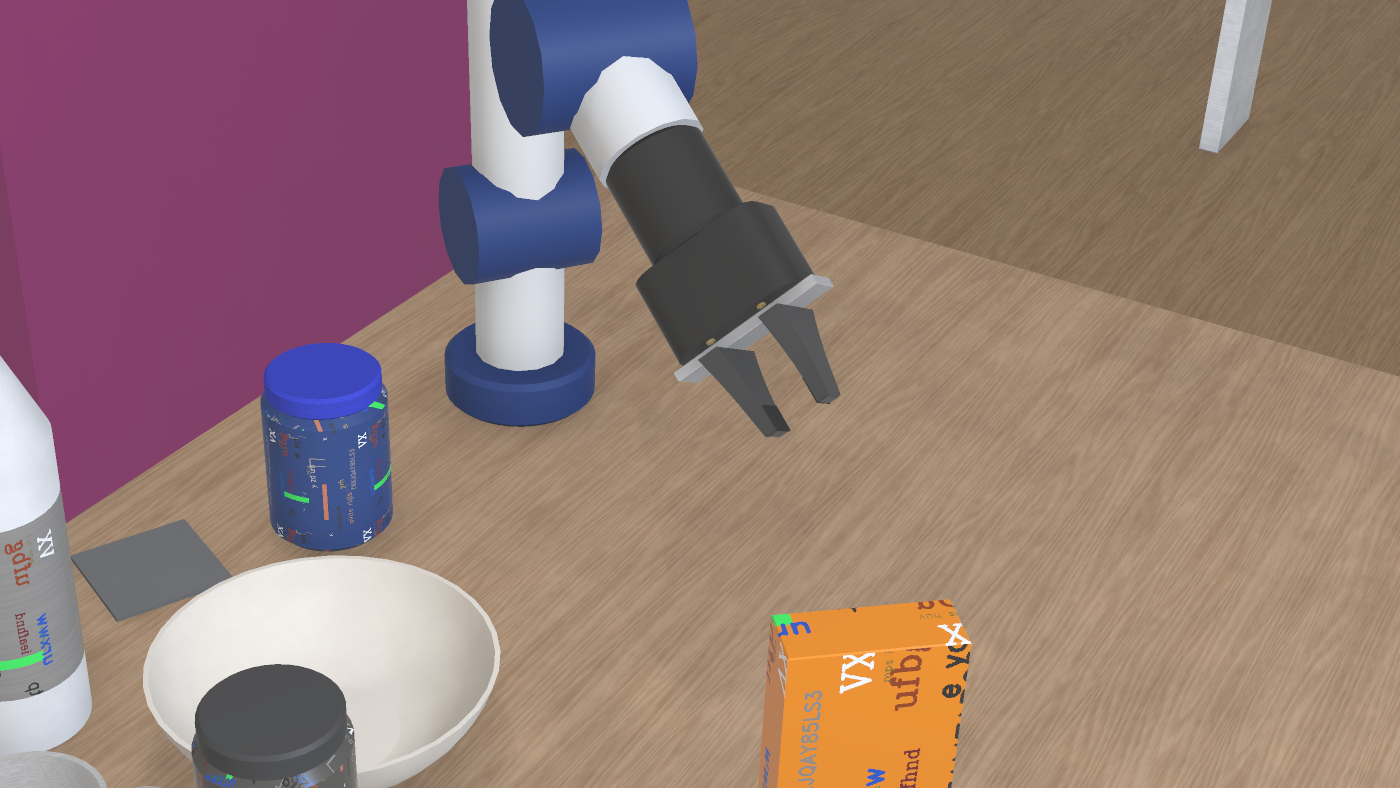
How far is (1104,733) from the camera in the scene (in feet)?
3.877

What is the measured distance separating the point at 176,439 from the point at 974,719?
124.8cm

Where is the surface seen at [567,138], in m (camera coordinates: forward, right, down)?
(3.795, -0.248, -0.477)

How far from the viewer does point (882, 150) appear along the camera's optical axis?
380.8 centimetres

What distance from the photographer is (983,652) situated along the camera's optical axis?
4.073 feet

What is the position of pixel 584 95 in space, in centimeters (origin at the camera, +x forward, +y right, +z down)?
(108.4, -6.2, -15.9)

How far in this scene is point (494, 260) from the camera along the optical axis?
4.494 ft

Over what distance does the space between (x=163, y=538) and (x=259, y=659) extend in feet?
0.526

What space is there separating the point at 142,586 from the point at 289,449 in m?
0.124

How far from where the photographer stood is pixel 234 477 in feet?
4.494

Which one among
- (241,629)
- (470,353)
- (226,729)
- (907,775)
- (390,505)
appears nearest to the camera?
(226,729)

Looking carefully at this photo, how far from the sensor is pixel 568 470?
139.4cm

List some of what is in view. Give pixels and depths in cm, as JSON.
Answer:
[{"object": "bowl", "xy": [349, 633], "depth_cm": 120.2}, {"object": "tile", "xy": [150, 569], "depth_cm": 127.4}]

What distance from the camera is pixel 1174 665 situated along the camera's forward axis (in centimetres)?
123.8

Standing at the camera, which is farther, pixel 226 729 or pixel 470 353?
pixel 470 353

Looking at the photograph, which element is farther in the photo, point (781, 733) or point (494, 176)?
point (494, 176)

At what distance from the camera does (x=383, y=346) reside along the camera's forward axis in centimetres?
152.7

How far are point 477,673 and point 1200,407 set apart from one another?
62.5 centimetres
